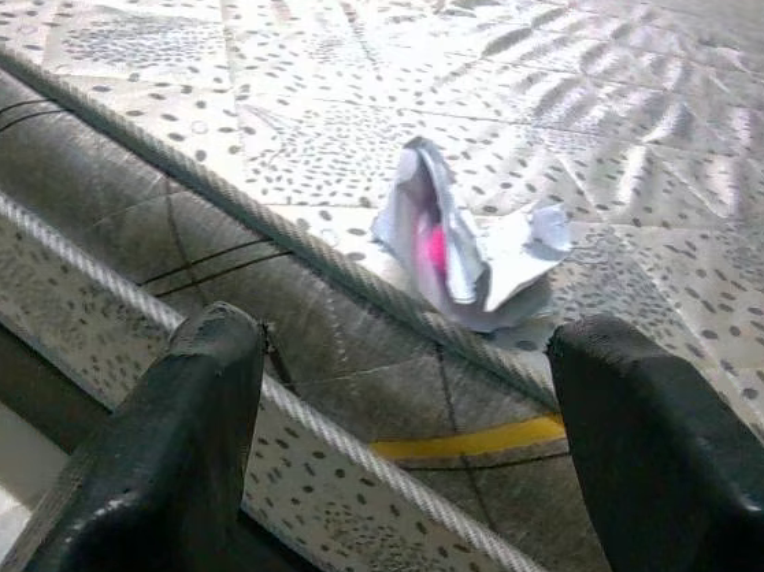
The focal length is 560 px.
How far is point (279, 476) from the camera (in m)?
0.293
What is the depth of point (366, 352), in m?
0.228
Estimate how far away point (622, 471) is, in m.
0.077
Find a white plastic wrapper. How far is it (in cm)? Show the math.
Pixel: (471, 271)
Edge pixels: (387, 203), (538, 278)
Apparent span = sqrt((538 - 387)^2 + (278 - 203)^2) = 169 px
Physical span ≈ 6.4 cm
Distance from the camera = focal length * physical span / apparent span = 560 * 6.4 / 169 = 21.2 cm
